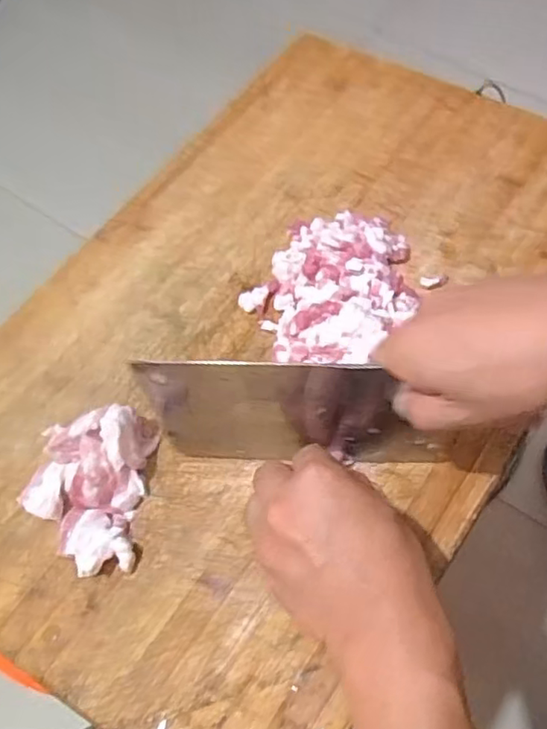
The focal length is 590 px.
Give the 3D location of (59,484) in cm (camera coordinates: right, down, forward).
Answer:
(-13.5, 8.4, 41.6)

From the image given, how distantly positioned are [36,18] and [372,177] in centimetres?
166.0

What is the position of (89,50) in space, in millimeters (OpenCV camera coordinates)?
(-460, -825, 1977)

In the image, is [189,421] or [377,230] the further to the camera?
[377,230]

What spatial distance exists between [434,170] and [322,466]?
1.089 feet

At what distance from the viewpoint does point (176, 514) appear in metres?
0.401

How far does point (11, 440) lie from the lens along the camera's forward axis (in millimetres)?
462

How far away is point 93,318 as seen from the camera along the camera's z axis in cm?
51.0

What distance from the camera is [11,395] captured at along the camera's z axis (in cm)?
48.7

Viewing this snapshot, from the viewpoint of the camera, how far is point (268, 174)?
1.871 ft

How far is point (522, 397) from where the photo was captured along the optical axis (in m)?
0.268

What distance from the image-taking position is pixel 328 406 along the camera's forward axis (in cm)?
38.1

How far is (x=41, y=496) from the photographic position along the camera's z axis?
41.4 cm

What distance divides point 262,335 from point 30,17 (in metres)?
1.735

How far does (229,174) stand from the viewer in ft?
1.887

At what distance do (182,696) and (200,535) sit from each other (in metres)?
0.100

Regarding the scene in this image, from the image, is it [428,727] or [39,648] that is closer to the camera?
[428,727]

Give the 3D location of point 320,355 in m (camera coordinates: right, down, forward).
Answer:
(0.038, -0.003, 0.431)

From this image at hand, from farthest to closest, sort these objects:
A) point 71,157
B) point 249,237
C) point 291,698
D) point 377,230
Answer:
point 71,157 → point 249,237 → point 377,230 → point 291,698

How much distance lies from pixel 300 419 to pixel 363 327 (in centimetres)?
8.7

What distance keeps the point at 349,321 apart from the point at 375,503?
0.546ft

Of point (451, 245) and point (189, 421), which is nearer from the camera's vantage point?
point (189, 421)

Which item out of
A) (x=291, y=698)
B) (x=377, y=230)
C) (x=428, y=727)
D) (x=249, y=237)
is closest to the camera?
(x=428, y=727)
